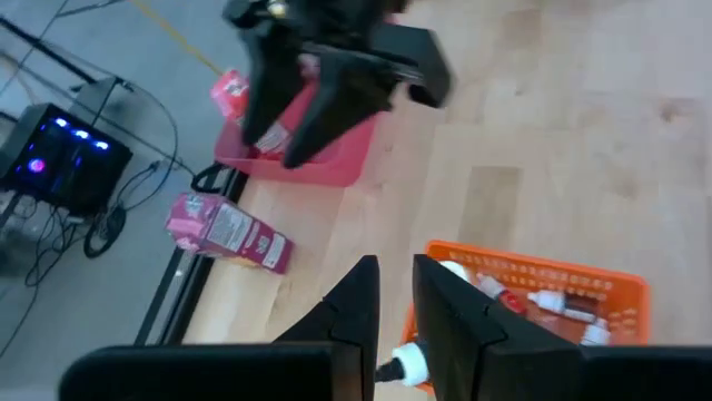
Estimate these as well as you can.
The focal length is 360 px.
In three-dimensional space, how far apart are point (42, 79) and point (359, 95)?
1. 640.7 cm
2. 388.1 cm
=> 2
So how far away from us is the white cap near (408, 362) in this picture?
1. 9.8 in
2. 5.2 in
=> 1
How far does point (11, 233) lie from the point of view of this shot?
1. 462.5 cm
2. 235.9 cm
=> 2
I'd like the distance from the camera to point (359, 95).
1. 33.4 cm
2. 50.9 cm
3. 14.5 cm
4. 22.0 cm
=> 4
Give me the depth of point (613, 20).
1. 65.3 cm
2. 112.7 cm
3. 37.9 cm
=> 3
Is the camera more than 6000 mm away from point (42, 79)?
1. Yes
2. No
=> 2
